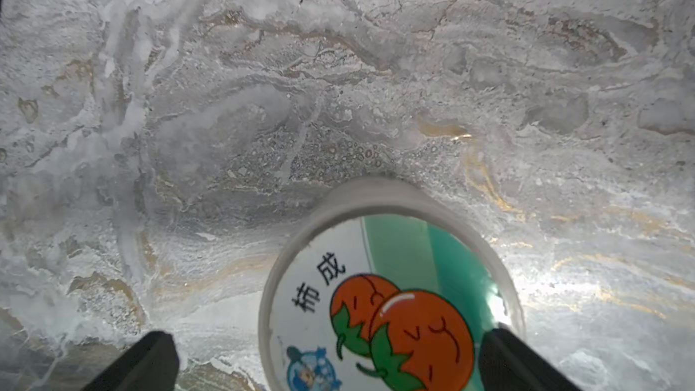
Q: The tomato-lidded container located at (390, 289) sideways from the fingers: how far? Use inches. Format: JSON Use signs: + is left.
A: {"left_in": -0.7}
